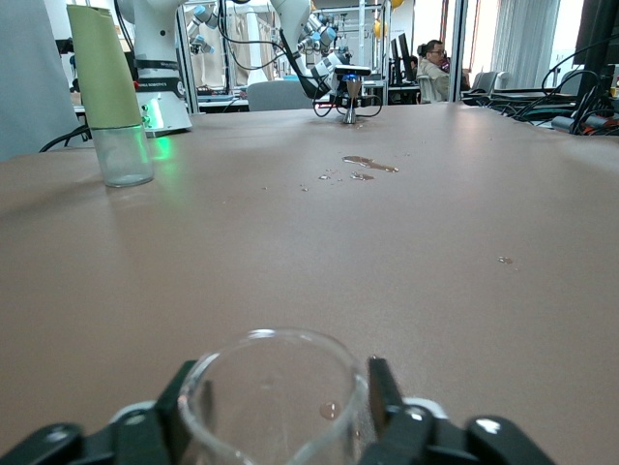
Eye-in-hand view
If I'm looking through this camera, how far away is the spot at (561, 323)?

21.7 centimeters

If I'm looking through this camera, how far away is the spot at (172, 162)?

70.8 centimeters

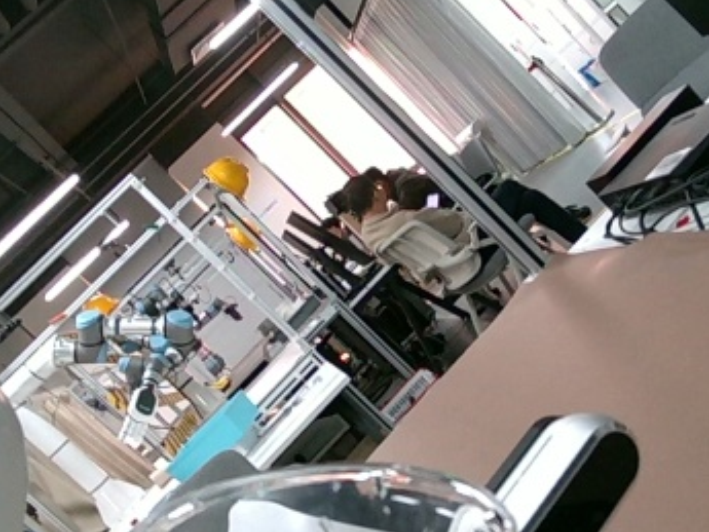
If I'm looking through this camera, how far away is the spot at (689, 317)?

75.4 centimeters

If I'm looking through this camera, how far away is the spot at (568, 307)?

108.8 centimeters

